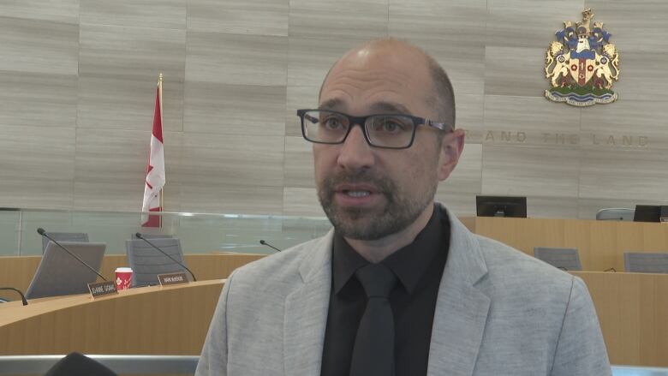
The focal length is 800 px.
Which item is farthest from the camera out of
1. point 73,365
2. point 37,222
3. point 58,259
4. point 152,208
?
point 152,208

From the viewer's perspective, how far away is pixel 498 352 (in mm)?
1190

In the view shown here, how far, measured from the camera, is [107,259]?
23.0 feet

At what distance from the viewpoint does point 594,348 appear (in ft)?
3.90

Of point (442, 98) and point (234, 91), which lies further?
point (234, 91)

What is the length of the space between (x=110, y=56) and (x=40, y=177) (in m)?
1.78

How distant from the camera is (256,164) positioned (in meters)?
10.7

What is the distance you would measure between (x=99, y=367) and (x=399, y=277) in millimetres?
477

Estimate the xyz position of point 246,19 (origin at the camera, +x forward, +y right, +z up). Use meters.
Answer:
(10.60, -1.16, 2.23)

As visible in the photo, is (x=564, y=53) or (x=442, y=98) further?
(x=564, y=53)

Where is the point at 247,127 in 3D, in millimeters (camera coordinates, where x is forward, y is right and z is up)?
(10625, -1140, 805)

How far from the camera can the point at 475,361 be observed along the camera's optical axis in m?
1.19

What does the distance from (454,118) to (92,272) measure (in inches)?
149

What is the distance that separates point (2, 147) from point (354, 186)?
9800mm

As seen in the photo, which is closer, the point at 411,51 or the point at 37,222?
the point at 411,51

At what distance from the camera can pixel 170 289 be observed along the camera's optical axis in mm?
3955

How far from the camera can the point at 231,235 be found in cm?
845

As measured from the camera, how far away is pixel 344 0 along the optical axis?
1080 cm

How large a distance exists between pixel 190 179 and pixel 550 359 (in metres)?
9.60

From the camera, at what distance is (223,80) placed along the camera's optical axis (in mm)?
10562

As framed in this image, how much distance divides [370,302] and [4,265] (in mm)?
5863

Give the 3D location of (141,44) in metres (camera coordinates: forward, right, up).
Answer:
(10.41, -2.49, 1.87)

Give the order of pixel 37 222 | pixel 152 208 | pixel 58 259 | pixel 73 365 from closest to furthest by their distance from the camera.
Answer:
pixel 73 365, pixel 58 259, pixel 37 222, pixel 152 208
